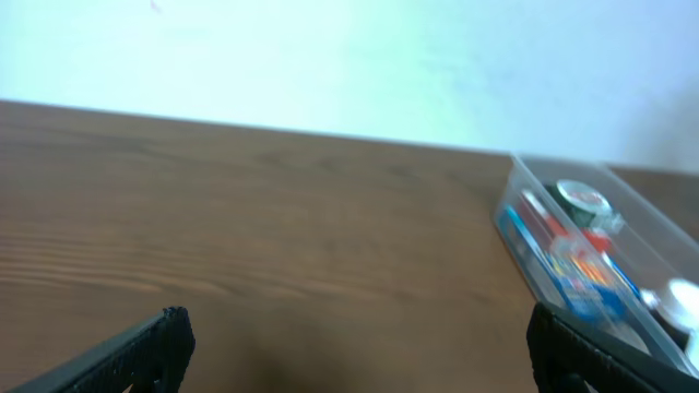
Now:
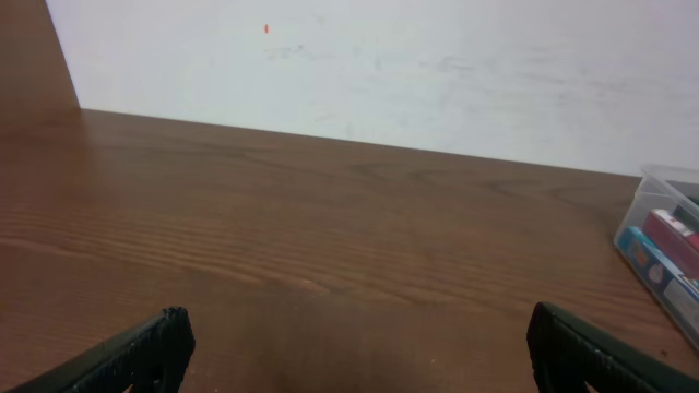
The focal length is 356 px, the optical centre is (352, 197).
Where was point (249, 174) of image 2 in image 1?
[147, 169]
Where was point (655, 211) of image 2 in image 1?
[523, 191]
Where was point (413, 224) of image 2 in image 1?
[318, 215]
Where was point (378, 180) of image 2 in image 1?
[286, 170]
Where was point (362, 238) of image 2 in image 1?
[267, 234]
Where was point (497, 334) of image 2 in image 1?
[388, 317]
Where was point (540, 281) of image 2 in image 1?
[429, 262]
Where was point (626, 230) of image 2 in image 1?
[503, 211]
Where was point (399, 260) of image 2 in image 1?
[303, 254]
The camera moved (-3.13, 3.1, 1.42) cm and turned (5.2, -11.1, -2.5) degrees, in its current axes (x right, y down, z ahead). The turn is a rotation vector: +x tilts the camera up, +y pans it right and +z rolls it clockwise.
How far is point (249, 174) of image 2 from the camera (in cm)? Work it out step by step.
Same point in image 1: (147, 169)
Lens distortion: small
Without the rotation = (147, 169) rotated by (-5.2, 11.1, 2.5) degrees = (232, 196)
Parallax in y = 196 - 174 = 22 px
Pixels from centre = 196 - 197 = -1 px
Depth = (focal length · move down - pixels from centre · move ahead) / parallax = (356 · 3.1 - (-1) · 1.42) / 22 = (1103.6 - (-1.42)) / 22 = 1105.02 / 22 = 50.2 cm
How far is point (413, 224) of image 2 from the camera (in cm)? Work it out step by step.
Same point in image 1: (318, 215)
Lens distortion: small
Without the rotation = (318, 215) rotated by (-5.2, 11.1, 2.5) degrees = (386, 248)
Parallax in x = 386 - 413 = -27 px
Pixels from centre = 386 - 352 = 34 px
Depth = (focal length · move right - pixels from centre · move ahead) / parallax = (356 · (-3.13) - 34 · 1.42) / (-27) = (-1114.28 - 48.28) / (-27) = -1162.56 / (-27) = 43.1 cm
